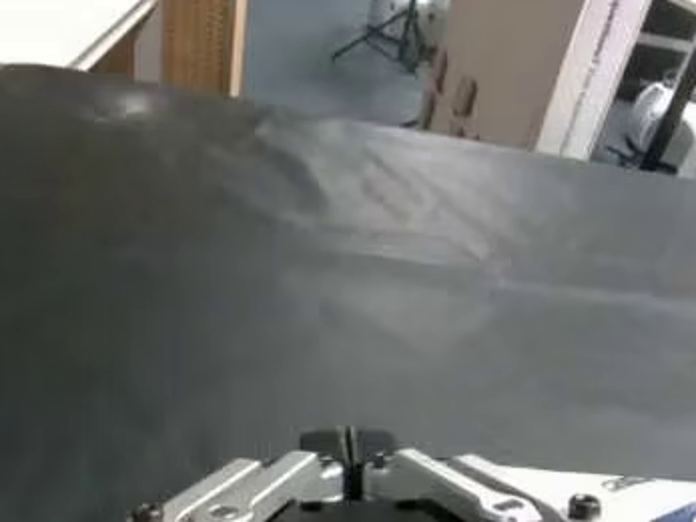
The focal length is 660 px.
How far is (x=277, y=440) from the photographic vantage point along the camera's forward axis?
24.9 cm

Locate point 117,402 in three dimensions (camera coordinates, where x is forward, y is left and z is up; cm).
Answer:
(24.7, 8.9, -5.4)

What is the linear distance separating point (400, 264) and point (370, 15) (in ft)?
12.39

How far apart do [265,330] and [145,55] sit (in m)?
0.86

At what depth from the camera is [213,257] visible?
0.34m

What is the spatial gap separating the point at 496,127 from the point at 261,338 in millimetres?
1172

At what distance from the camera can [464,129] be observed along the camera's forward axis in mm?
1556

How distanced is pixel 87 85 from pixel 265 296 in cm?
26.9

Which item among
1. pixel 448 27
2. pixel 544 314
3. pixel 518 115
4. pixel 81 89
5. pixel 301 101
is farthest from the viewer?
pixel 301 101

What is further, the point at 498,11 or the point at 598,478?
the point at 498,11

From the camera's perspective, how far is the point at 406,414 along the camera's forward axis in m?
0.27

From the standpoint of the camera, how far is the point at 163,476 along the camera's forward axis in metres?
0.22

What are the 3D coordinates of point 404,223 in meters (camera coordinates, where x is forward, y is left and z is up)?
(0.403, -0.034, 0.022)

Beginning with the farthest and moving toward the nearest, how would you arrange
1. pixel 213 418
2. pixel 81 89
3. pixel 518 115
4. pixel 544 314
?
pixel 518 115 → pixel 81 89 → pixel 544 314 → pixel 213 418

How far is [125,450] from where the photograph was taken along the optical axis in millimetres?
229

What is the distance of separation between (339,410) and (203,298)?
89 mm

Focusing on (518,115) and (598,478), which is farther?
(518,115)

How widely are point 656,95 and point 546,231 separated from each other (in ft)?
9.26

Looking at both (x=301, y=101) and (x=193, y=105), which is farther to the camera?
(x=301, y=101)

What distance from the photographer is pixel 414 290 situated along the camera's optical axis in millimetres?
347

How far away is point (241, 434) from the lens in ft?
0.81

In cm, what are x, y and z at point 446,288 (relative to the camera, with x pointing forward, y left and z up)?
(35.4, -5.2, -1.5)

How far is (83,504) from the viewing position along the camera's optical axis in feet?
0.69
